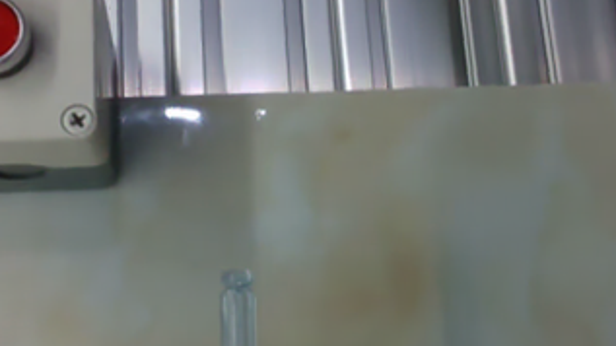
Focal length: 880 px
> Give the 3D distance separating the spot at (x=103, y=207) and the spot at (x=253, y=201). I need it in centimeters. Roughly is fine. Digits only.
7
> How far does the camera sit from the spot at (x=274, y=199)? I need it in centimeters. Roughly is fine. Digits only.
40
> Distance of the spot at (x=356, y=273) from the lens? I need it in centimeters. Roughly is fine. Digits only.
39
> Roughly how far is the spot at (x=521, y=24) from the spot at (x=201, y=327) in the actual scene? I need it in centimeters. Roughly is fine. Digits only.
21
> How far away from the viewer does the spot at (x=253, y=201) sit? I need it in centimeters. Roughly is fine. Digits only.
40
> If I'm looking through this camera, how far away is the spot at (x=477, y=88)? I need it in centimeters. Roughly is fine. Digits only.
42
